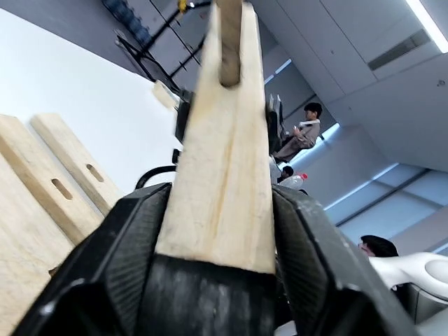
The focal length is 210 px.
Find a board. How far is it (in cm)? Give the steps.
Pixel: (66, 146)
Opposite edges: (66, 168), (87, 151)
Size in the image = sqrt((87 - 66)^2 + (168 - 151)^2) = 27 px
Physical size ≈ 3.7 cm
Distance = focal length * physical size / size in the image = 210 * 3.7 / 27 = 28.8 cm
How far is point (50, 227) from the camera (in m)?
0.196
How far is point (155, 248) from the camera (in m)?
0.073
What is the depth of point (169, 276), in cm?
6.8
